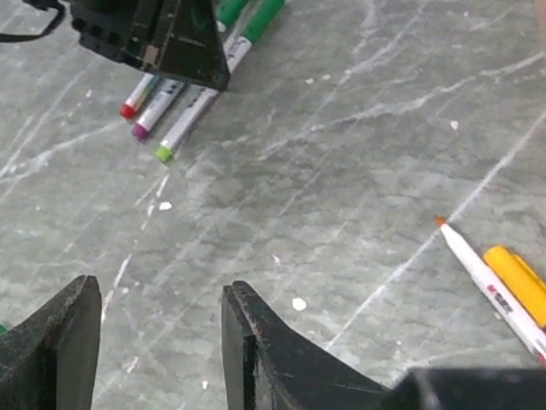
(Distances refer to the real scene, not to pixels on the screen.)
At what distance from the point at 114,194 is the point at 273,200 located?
0.374ft

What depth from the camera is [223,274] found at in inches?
13.84

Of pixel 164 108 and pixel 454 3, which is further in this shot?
pixel 164 108

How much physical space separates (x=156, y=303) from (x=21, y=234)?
13.0 cm

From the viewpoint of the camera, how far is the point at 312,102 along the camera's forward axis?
38.2cm

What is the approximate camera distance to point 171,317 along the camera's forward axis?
1.147 feet

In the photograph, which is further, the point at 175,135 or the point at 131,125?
the point at 131,125

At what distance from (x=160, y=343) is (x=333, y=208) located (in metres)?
0.128

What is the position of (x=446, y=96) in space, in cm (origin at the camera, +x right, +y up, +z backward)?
(9.6, 6.1, -35.7)

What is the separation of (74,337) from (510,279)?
0.236 m

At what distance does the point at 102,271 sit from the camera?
1.241ft

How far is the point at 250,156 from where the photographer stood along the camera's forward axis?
14.94 inches

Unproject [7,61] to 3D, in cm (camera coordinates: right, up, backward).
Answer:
(-23.1, 12.6, -49.5)

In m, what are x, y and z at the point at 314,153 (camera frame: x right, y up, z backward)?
(0.023, 0.031, -0.368)

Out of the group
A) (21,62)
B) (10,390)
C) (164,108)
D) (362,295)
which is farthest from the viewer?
(21,62)

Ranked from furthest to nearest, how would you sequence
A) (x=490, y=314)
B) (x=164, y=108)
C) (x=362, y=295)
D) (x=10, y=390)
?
(x=164, y=108) > (x=362, y=295) > (x=490, y=314) > (x=10, y=390)

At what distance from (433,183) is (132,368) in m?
0.200

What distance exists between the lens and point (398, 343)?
0.308 metres

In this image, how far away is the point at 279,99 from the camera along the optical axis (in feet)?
1.284

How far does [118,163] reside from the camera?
16.15 inches

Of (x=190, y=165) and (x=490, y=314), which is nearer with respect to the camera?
(x=490, y=314)

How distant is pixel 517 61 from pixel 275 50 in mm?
146

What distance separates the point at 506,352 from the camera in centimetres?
29.4
